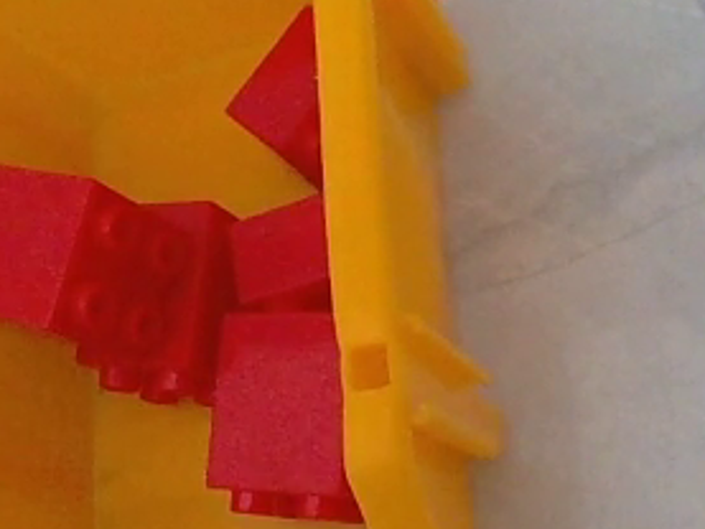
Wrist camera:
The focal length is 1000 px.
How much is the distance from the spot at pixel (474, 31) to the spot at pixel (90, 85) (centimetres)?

10.6

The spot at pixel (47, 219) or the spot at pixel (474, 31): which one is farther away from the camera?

spot at pixel (474, 31)

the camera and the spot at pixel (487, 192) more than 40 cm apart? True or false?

false

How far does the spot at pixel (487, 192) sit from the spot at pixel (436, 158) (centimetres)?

1.5

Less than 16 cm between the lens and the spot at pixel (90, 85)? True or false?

false

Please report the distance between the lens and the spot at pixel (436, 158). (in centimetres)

24.4

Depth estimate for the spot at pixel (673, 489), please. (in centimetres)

20.8

